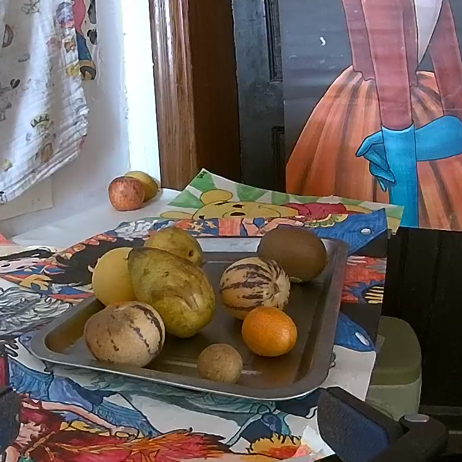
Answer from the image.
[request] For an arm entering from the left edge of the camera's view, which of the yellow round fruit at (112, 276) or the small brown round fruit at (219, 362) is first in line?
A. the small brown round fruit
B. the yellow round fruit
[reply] B.
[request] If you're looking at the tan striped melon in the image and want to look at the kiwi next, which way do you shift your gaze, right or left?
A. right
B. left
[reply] A.
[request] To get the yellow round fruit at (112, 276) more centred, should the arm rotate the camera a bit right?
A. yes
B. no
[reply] B.
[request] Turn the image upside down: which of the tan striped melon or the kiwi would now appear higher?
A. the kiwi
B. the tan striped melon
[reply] B.
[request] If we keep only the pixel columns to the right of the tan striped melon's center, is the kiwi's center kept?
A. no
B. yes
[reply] B.
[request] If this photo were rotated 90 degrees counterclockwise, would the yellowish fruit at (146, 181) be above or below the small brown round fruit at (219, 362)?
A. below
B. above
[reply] A.
